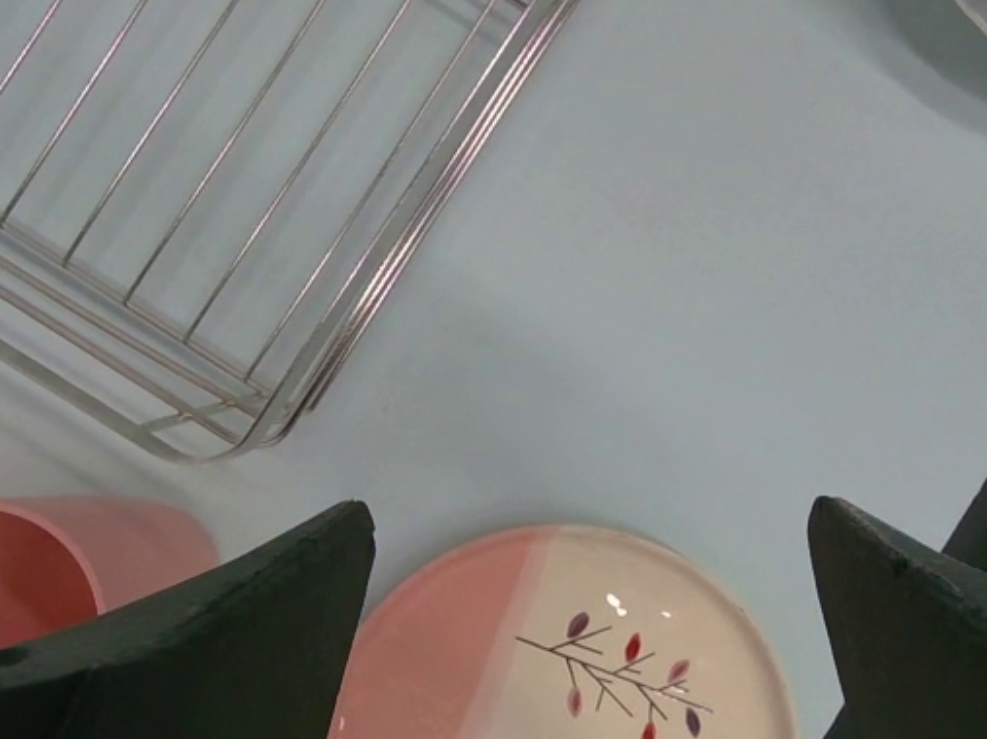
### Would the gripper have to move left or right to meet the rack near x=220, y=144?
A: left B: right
A: left

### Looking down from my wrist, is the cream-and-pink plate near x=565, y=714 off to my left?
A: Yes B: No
A: Yes

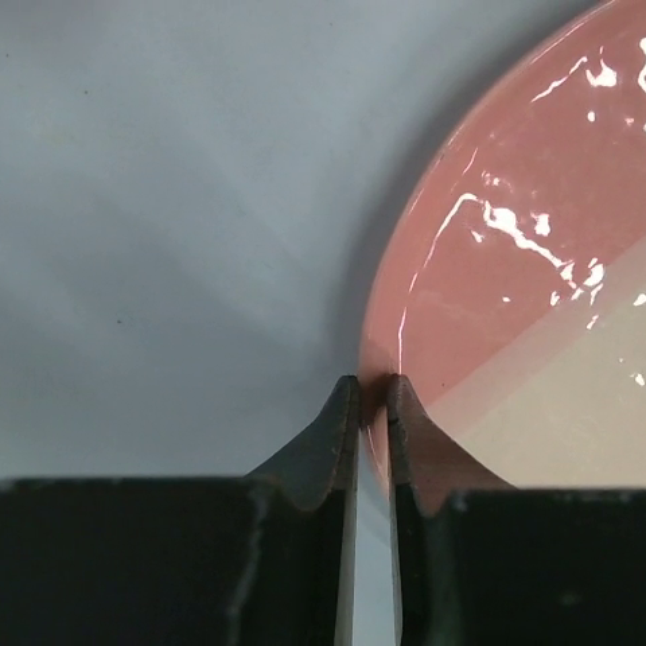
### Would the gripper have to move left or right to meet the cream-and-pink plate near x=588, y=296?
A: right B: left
A: right

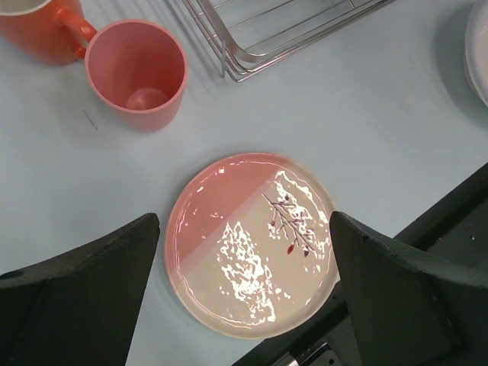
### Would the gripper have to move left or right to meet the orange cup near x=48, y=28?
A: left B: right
A: left

